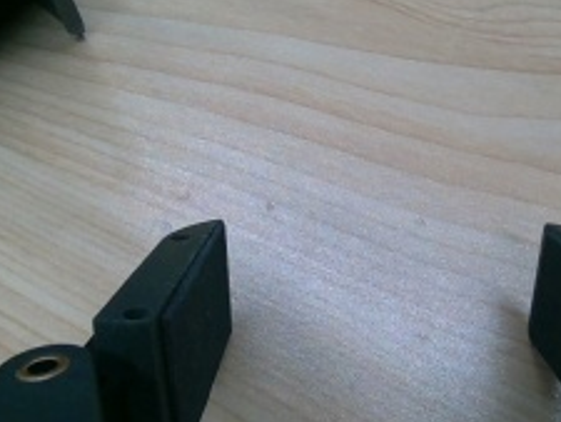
Depth of pixel (260, 315) from the viewer? Use a full sentence. The distance from the camera to pixel (260, 315) is 0.108 m.
how far away is pixel (532, 206) from the camera in this shot
Use a full sentence. Seen from the camera, pixel (532, 206) lies at a depth of 0.117 m.
please estimate depth for pixel (38, 265)
Use a full sentence. The distance from the camera to pixel (38, 265) comes out to 0.119 m.
Camera-to-pixel (43, 293) range? Use a full sentence. From the viewpoint of this photo, pixel (43, 293) is 0.115 m away.
What's the length of the vector from pixel (38, 265) to pixel (260, 315)? Use a full sentence. Taking depth into account, pixel (38, 265) and pixel (260, 315) are 0.048 m apart.
Let me know the depth of pixel (248, 303). Use a full sentence. Pixel (248, 303) has a depth from the camera of 0.110 m.
How far off is pixel (285, 220) from whoever took this picture? Use a full sentence. From the lens, pixel (285, 220) is about 0.120 m away.
